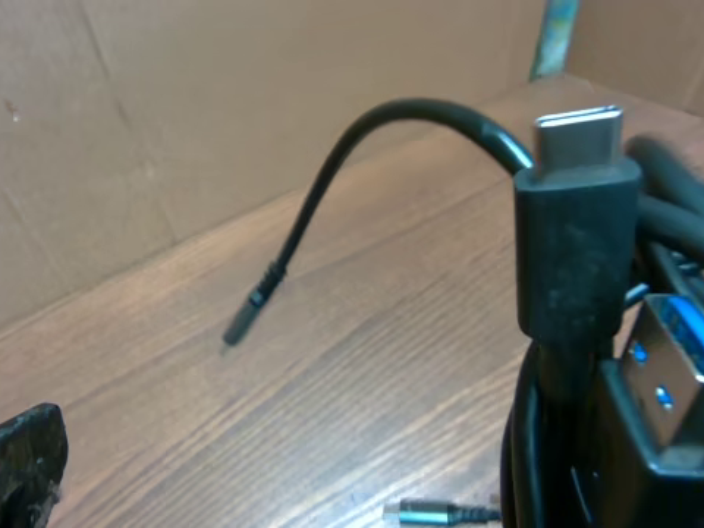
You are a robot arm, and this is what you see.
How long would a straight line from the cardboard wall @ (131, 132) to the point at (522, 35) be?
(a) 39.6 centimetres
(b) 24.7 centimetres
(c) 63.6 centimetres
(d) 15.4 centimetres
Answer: c
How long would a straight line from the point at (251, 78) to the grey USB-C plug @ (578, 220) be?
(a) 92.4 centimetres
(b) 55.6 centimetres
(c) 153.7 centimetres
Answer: b
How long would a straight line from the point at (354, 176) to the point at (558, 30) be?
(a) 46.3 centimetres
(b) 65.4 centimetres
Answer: a
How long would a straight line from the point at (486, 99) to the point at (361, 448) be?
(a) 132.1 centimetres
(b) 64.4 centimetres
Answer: b
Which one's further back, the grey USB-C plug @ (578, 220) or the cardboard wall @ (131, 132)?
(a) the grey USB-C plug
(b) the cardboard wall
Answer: b
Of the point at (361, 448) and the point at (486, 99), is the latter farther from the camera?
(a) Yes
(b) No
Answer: a
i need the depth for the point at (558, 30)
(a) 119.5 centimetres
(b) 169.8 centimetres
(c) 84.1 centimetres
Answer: c
